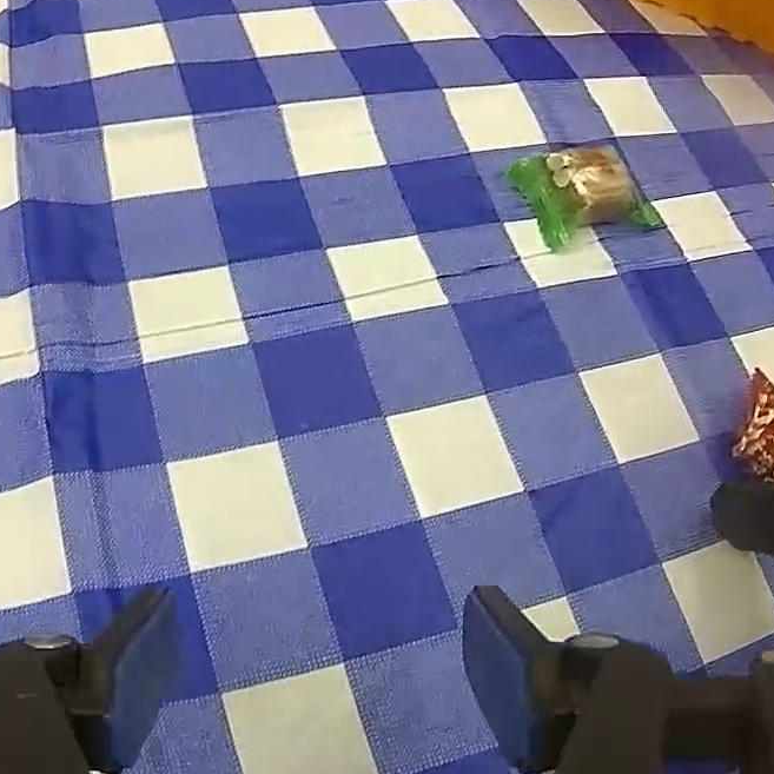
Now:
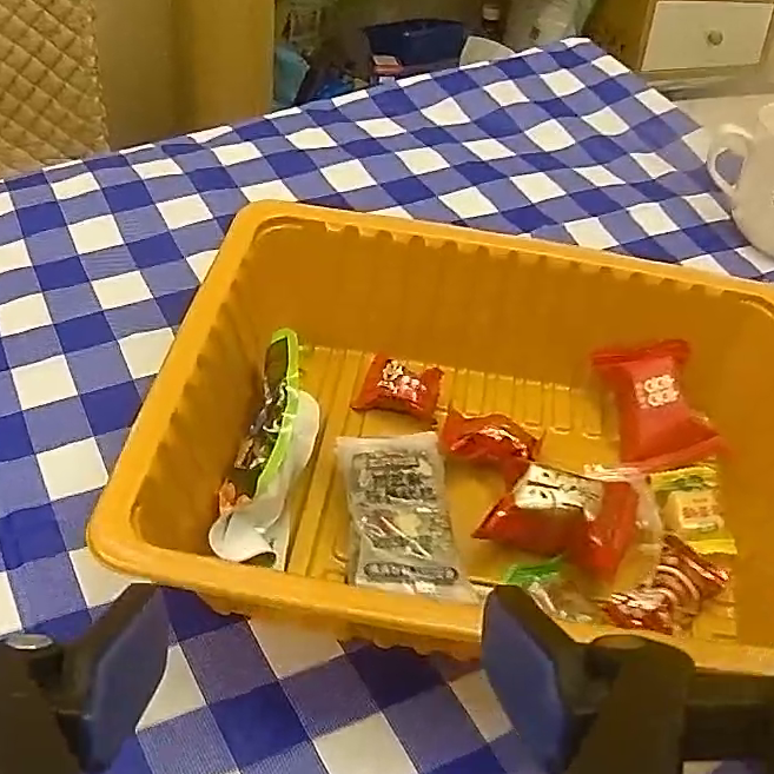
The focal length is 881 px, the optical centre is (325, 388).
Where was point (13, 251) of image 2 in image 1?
out of view
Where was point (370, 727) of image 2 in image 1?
[740, 82]
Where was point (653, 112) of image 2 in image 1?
out of view
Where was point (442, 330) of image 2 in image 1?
out of view
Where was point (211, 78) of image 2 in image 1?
out of view
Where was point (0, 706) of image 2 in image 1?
on the gripper
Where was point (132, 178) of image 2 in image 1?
out of view
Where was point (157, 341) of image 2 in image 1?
out of view
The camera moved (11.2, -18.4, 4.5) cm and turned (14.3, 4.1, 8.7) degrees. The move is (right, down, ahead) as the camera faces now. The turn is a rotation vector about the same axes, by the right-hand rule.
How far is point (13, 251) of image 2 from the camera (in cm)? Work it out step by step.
Match in image 1: out of view, so can't triangulate
Depth by eye ≈ 48.6 cm
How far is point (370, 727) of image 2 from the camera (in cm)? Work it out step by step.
Match in image 1: (740, 82)
Lens distortion: too large to triangulate
Depth by eye ≈ 29.7 cm
